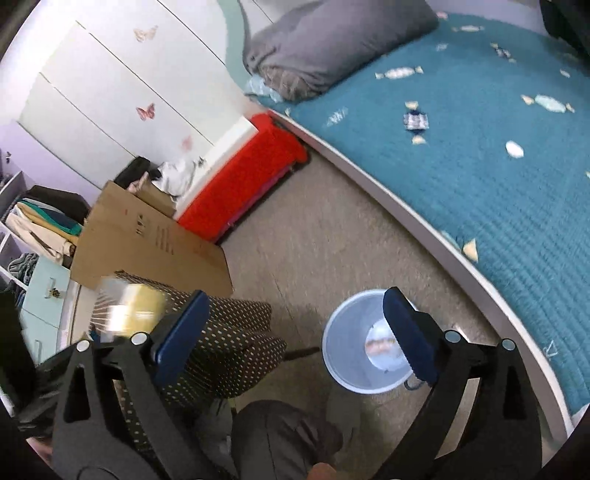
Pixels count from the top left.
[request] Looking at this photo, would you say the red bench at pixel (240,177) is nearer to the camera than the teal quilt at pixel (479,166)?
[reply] No
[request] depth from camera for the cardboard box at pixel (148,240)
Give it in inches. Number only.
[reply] 33.9
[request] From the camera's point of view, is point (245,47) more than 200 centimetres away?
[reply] No
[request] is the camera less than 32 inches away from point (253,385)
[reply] Yes
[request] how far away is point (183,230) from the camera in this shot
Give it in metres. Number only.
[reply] 1.163
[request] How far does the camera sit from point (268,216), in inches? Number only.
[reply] 50.6
